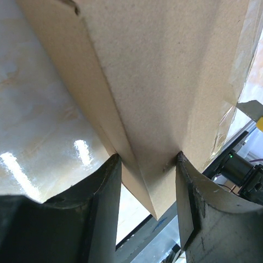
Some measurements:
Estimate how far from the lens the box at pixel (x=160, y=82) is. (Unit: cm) 7.2 centimeters
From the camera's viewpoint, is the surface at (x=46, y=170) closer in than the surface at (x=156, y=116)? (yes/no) no
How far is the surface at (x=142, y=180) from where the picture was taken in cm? 11.9 centimeters
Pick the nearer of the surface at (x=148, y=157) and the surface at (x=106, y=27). the surface at (x=106, y=27)
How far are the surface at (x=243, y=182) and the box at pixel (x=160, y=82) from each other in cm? 46.8 centimeters
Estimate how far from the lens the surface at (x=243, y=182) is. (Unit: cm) 45.4 centimeters
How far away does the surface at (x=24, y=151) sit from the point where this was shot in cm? 11.4 centimeters
